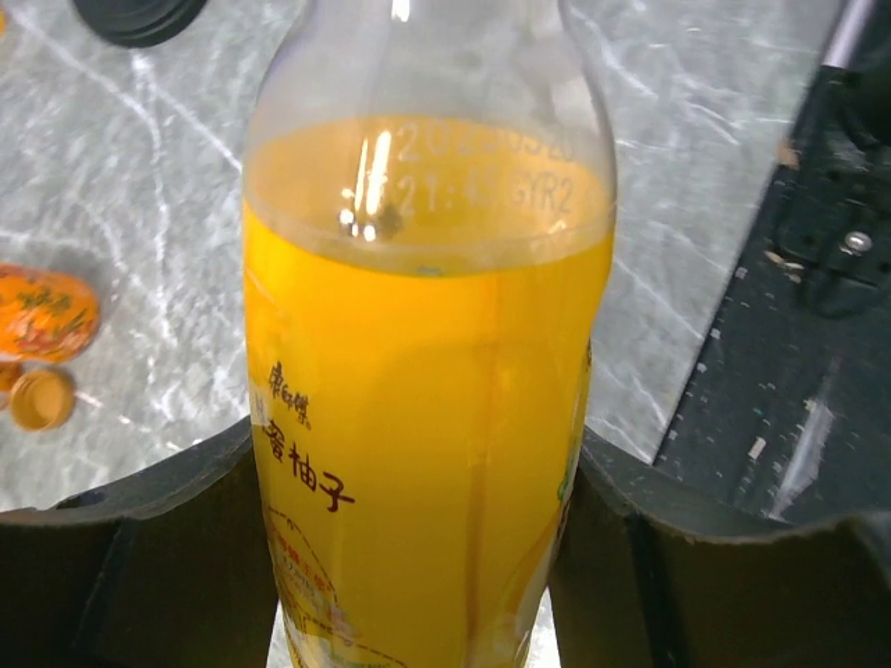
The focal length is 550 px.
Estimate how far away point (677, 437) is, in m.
0.301
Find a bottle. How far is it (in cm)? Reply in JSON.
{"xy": [432, 159], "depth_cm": 7.0}
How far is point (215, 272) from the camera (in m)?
0.363
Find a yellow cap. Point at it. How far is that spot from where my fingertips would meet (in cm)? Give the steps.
Where the fingertips would meet: at (422, 402), depth: about 14.9 cm
Yellow cap: at (42, 397), depth: about 36.5 cm
Ahead = object depth - fingertip depth = 36.5 - 14.9 = 21.6 cm
Right of the fingertips: about -26.6 cm
Down from the fingertips: about 2.3 cm
Distance = sqrt(ahead^2 + right^2 + down^2) = sqrt(21.6^2 + (-26.6)^2 + 2.3^2) = 34.3 cm
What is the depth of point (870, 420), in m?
0.283
